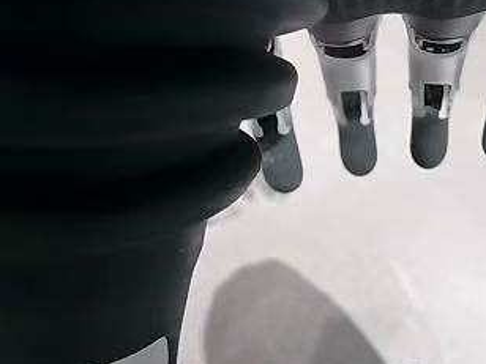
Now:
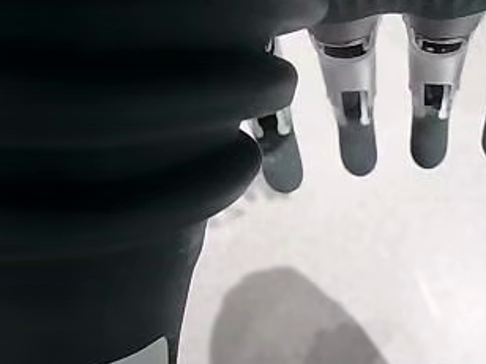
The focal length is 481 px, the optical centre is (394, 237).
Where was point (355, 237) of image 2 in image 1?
[336, 228]
